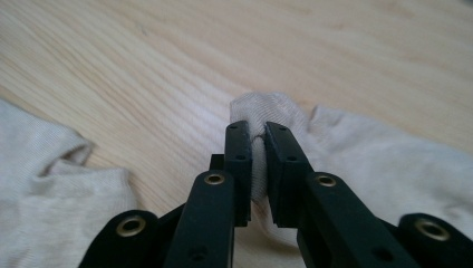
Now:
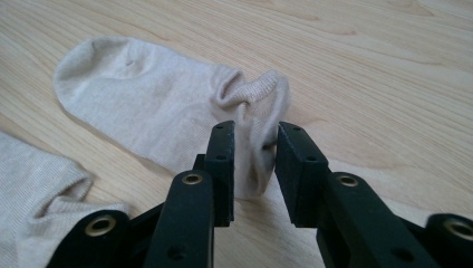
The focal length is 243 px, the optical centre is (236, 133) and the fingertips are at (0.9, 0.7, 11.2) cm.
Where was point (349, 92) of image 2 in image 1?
[335, 79]
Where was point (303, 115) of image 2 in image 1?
[294, 97]
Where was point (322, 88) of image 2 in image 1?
[311, 75]
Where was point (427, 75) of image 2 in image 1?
[404, 68]
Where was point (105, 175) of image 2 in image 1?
[103, 144]
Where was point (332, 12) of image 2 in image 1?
[323, 6]
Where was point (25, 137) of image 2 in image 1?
[22, 105]
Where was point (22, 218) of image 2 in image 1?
[23, 179]
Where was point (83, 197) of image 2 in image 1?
[82, 162]
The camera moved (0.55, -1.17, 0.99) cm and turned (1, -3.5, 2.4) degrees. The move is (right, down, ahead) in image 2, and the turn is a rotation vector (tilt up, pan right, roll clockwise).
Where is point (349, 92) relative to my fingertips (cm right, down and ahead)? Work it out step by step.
In image 1: (335, 79)
Lens distortion: small
Corrected for the turn = (335, 79) rotated by (-1, 3.5, -2.4) degrees = (350, 78)
Shift in y = 78 - 92 = -14 px
Pixels from centre = 78 - 133 = -55 px
Depth = (focal length * move down - pixels from centre * move ahead) / shift = (243 * (-1.17) - (-55) * 0.99) / (-14) = (-284.31 - (-54.45)) / (-14) = -229.86 / (-14) = 16.4 cm
Right of the camera = (x - centre x) * depth / focal length = (349 - 236) * 16.4 / 243 = 7.6 cm
Down from the camera = (y - centre y) * depth / focal length = (92 - 133) * 16.4 / 243 = -2.8 cm
Offset = (right, down, depth) - fingertips = (7.6, -2.8, 16.4) - (0.9, 0.7, 11.2) = (6.7, -3.5, 5.2) cm
Would closing now pinch that exact spot? no
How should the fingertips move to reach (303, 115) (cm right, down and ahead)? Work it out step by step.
In image 1: (294, 97)
Lens distortion: small
Corrected for the turn = (294, 97) rotated by (-1, 3.5, -2.4) degrees = (308, 98)
Shift in y = 98 - 115 = -17 px
Pixels from centre = 98 - 133 = -35 px
Depth = (focal length * move down - pixels from centre * move ahead) / shift = (243 * (-1.17) - (-35) * 0.99) / (-17) = (-284.31 - (-34.65)) / (-17) = -249.66 / (-17) = 14.7 cm
Right of the camera = (x - centre x) * depth / focal length = (303 - 236) * 14.7 / 243 = 4.1 cm
Down from the camera = (y - centre y) * depth / focal length = (115 - 133) * 14.7 / 243 = -1.1 cm
Offset = (right, down, depth) - fingertips = (4.1, -1.1, 14.7) - (0.9, 0.7, 11.2) = (3.2, -1.8, 3.5) cm
Would closing now pinch that exact spot? no
